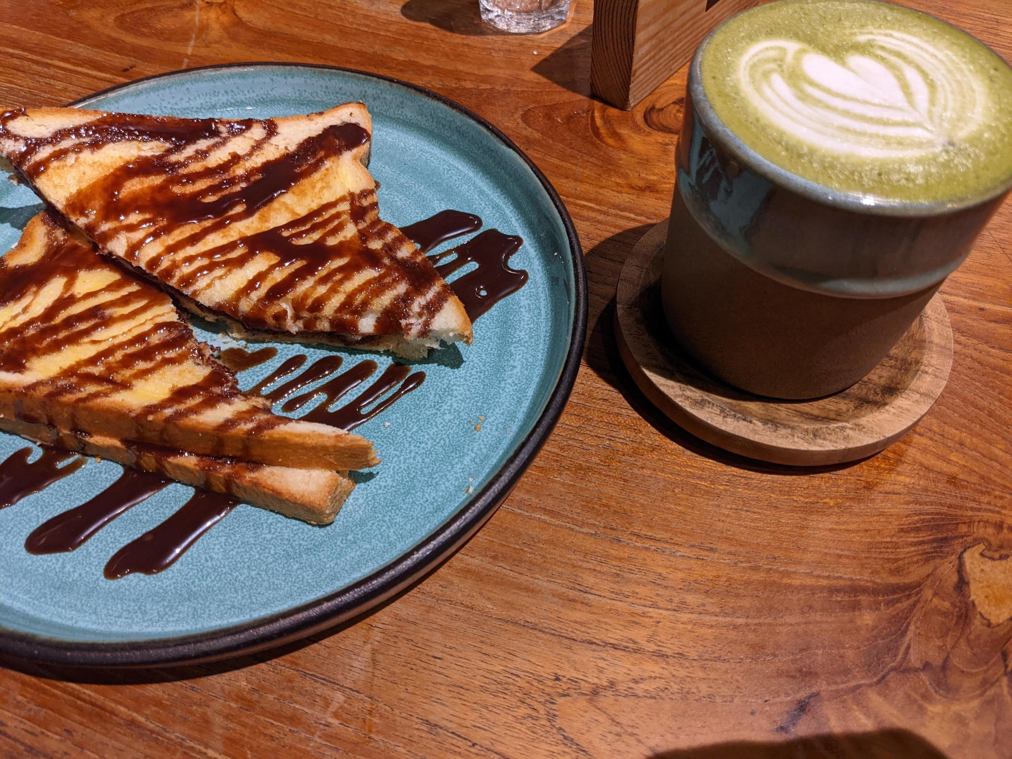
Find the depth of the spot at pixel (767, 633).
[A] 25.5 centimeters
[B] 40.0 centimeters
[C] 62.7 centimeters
A
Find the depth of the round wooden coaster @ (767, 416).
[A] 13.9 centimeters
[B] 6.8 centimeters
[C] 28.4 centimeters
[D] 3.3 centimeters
C
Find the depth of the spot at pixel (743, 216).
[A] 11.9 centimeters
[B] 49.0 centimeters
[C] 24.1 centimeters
C
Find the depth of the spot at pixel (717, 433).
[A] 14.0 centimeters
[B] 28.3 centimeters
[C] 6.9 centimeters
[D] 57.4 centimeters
B
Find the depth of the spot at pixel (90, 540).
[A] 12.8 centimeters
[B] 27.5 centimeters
B
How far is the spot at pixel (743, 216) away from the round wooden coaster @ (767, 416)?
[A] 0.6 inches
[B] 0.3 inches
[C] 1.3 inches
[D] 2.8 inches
D
